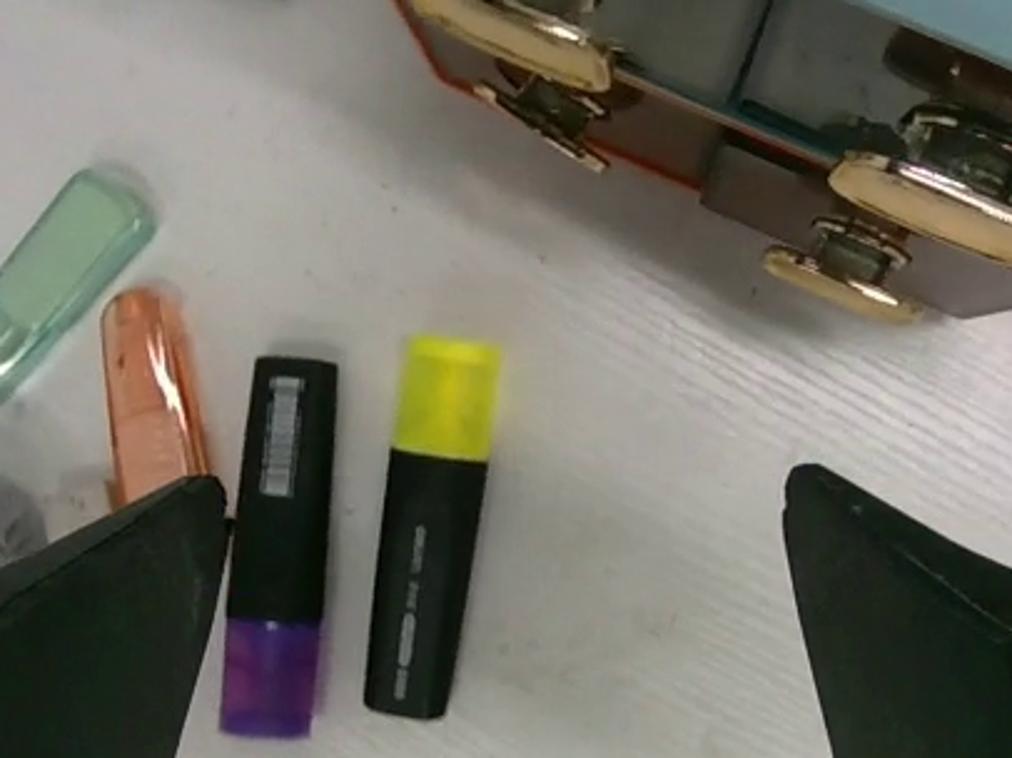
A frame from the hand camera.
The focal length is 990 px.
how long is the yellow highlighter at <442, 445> 10.2 cm
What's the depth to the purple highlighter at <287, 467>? 27.1 cm
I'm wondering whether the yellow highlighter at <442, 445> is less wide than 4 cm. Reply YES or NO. YES
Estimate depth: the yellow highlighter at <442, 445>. 26.6 cm
